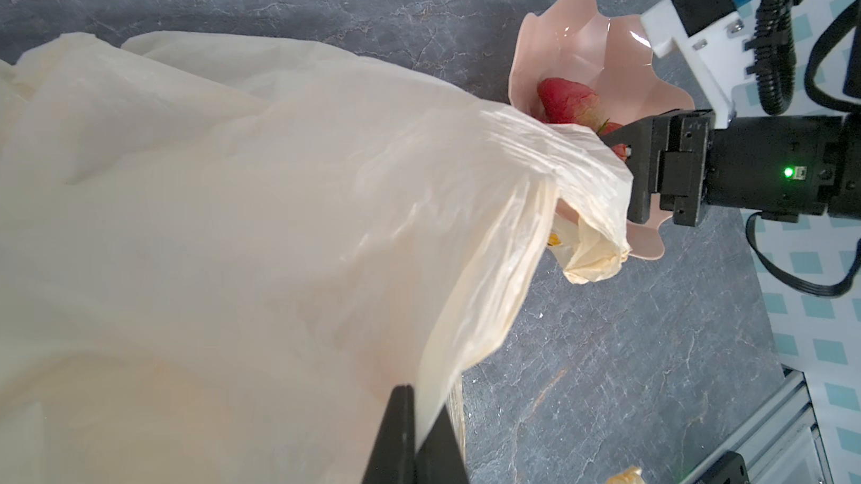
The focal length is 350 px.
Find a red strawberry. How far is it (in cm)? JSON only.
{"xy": [570, 100], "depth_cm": 33.4}
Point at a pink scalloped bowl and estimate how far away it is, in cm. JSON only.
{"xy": [577, 45], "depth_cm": 38.1}
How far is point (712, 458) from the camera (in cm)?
42.6
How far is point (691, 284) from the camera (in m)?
0.462
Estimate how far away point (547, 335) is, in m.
0.352
